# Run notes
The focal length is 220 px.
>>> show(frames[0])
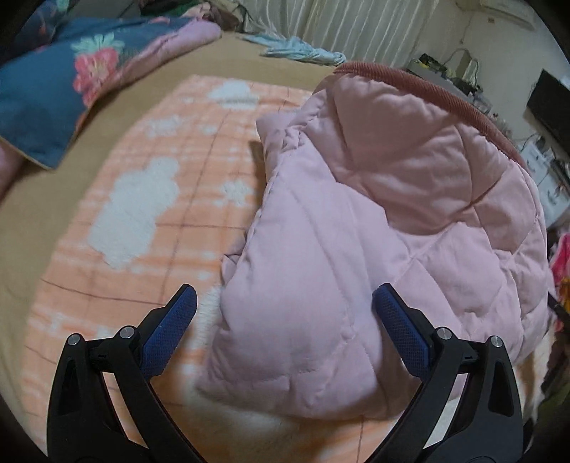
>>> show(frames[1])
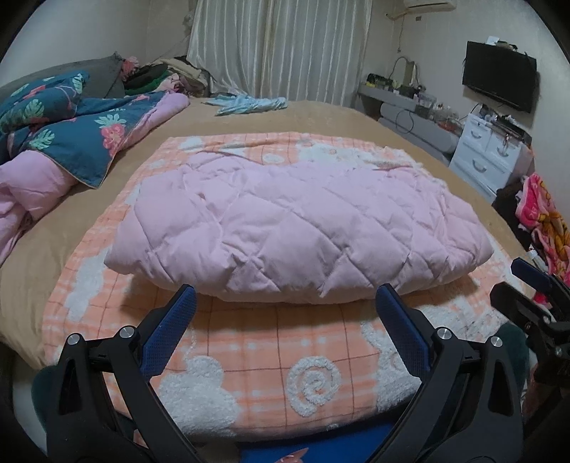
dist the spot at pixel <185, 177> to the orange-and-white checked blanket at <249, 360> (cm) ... 27.9
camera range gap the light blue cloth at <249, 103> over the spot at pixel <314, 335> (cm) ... 90.7
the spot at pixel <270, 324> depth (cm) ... 24.4
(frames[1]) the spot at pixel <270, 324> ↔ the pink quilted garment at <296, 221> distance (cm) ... 12.7
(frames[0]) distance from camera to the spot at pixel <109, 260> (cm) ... 14.7
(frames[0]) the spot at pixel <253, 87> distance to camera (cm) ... 39.2
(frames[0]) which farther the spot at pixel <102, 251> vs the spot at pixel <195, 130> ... spot at pixel <195, 130>
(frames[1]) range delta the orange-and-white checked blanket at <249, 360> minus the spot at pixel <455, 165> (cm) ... -106.6
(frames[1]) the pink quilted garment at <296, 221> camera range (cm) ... 24.0
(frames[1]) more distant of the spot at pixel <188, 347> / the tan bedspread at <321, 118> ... tan bedspread at <321, 118>
